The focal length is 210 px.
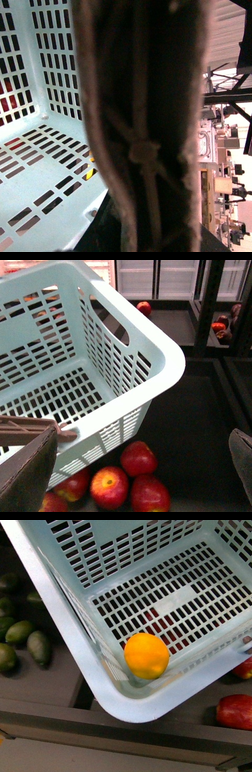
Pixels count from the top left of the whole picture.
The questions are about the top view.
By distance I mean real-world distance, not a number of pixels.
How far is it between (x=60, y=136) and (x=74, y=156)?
0.05 meters

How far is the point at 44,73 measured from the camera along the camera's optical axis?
0.32 metres

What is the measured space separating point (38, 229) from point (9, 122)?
0.612 feet

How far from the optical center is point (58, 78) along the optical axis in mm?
304

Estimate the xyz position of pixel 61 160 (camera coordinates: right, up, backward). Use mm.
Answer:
(-86, -46, -274)

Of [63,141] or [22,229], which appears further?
[63,141]

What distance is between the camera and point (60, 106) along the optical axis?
0.33 metres

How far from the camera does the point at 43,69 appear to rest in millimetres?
308

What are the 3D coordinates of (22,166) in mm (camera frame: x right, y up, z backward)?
(-134, -53, -264)

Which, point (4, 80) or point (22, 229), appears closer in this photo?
point (22, 229)

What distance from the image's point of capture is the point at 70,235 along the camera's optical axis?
0.635ft

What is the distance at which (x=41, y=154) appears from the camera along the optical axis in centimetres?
28.2

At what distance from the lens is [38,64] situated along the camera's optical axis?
1.010 ft

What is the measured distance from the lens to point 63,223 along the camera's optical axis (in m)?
0.20

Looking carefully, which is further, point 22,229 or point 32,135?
point 32,135

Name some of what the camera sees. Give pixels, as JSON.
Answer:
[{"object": "blurred brown handle", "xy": [140, 132]}]

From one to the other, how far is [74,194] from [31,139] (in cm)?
12.5

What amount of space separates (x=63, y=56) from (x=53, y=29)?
0.04 meters
